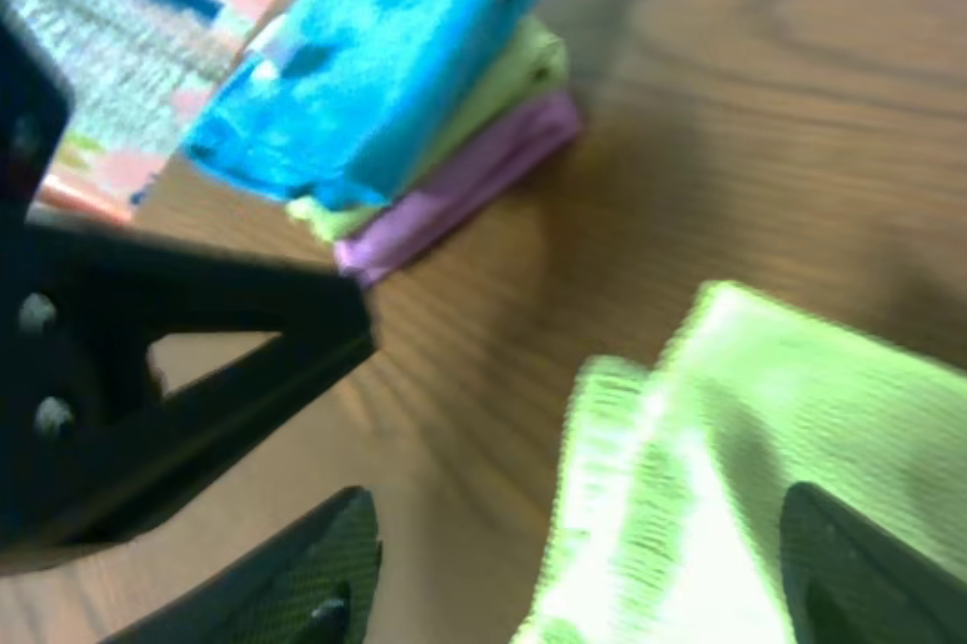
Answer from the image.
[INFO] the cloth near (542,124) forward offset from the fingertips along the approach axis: 8.8 in
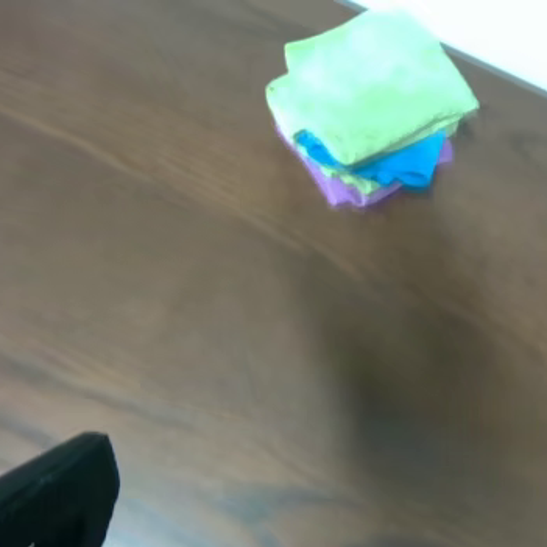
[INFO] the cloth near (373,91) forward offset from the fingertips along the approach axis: 15.8 in
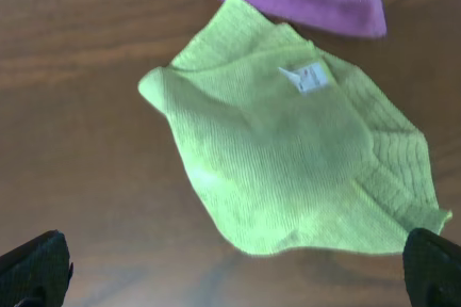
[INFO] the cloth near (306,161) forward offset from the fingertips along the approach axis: 5.2 in
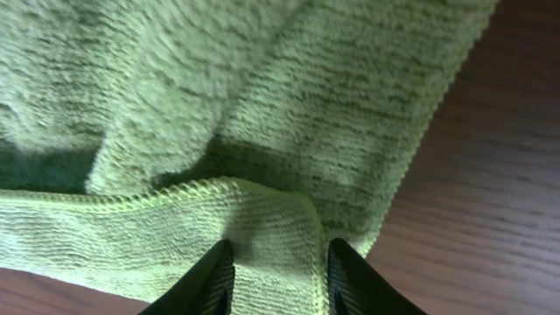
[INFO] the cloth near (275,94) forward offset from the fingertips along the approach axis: 0.4 in
